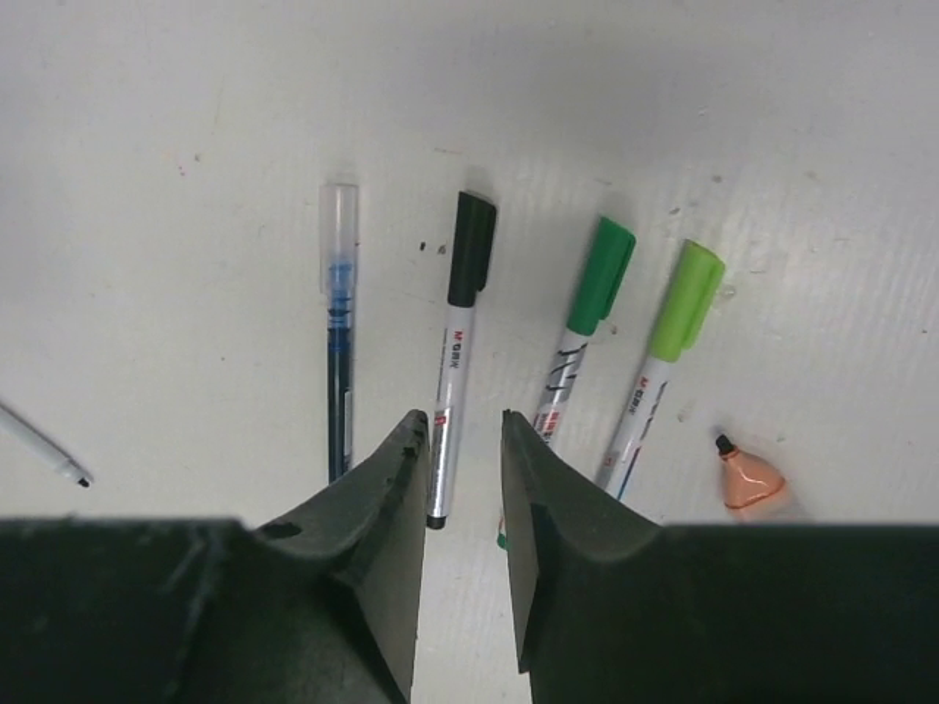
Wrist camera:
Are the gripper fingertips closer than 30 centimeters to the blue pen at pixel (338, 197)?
yes

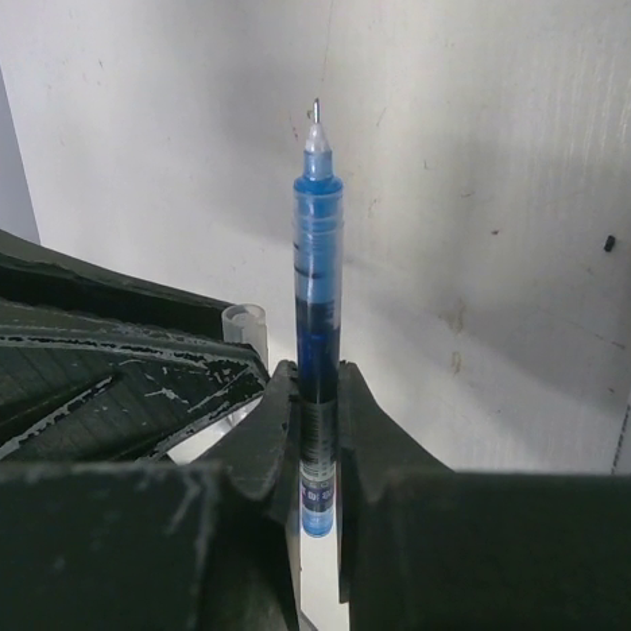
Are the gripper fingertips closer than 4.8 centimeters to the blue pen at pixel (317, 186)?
no

